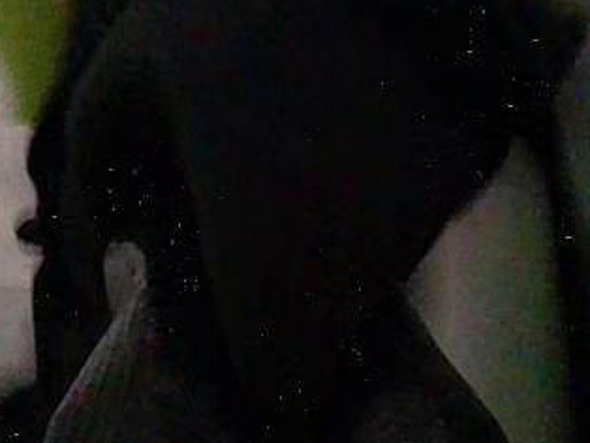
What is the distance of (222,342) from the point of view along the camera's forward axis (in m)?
0.06

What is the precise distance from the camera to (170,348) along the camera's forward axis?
0.06 meters

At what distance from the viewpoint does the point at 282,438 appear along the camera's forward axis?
6.1 cm

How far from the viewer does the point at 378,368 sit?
0.207 ft

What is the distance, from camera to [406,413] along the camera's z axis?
6.1 cm

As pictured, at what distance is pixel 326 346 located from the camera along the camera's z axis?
0.209ft

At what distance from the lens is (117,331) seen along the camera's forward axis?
0.200 feet

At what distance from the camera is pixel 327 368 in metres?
0.06

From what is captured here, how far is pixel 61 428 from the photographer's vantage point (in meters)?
0.06
